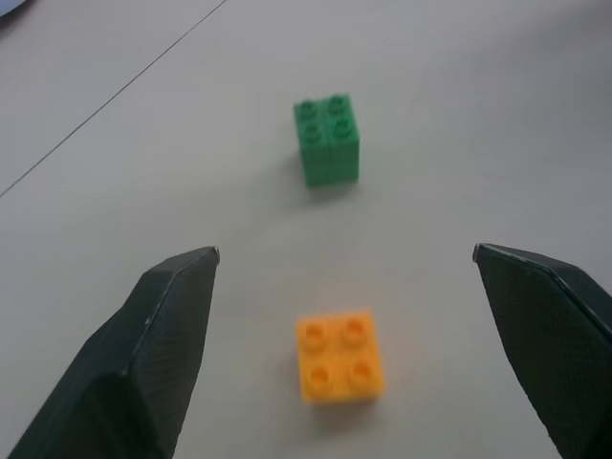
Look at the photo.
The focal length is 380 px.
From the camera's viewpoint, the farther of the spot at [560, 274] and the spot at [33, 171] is the spot at [33, 171].
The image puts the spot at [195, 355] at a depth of 8 centimetres.
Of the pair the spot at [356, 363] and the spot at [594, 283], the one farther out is the spot at [356, 363].
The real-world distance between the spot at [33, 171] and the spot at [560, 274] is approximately 32 centimetres.
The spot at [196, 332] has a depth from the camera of 8 centimetres.
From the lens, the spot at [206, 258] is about 9 centimetres away.
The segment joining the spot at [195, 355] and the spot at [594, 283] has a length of 8 centimetres.
